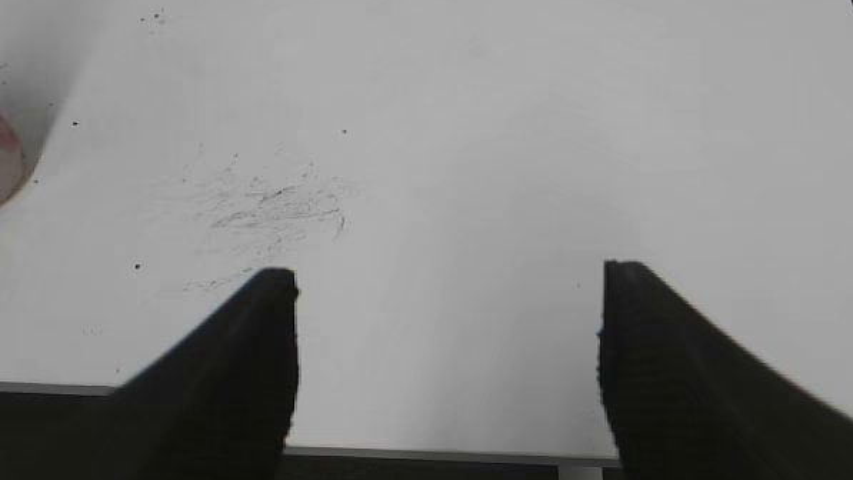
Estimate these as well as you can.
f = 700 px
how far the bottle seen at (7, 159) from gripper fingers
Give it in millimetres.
379 millimeters
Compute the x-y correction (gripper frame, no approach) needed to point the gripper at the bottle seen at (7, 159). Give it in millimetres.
247 millimeters to the left / 85 millimeters down
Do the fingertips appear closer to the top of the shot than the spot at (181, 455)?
yes
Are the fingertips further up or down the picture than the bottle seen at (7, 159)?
down
